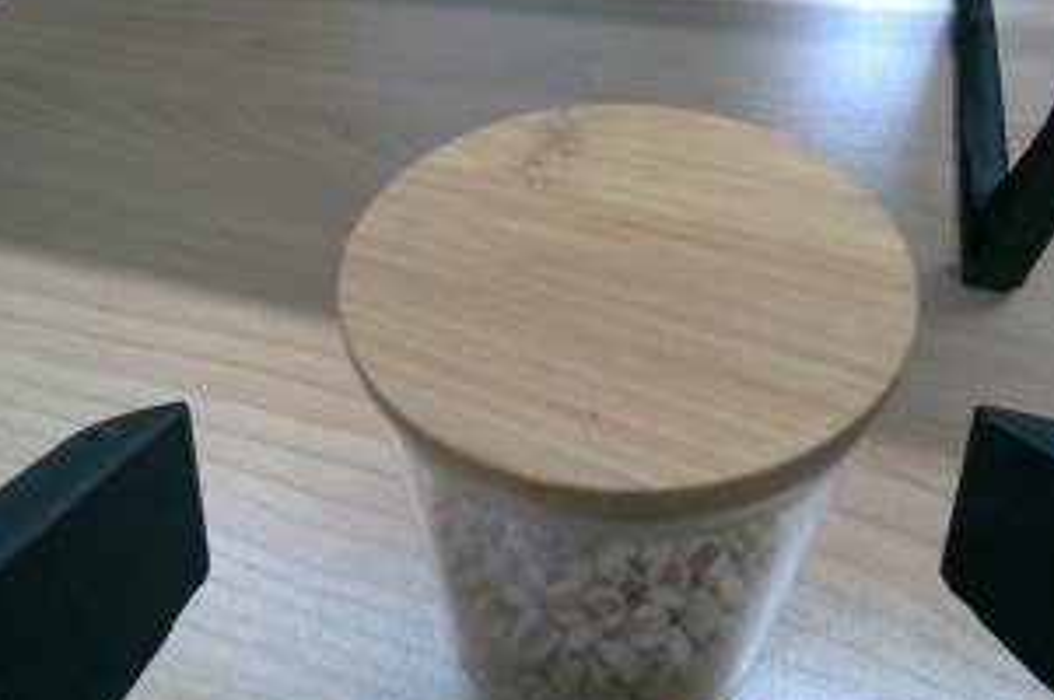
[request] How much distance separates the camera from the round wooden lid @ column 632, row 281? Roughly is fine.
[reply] 11 centimeters
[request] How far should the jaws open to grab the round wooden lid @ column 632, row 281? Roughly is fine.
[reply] 8 centimeters
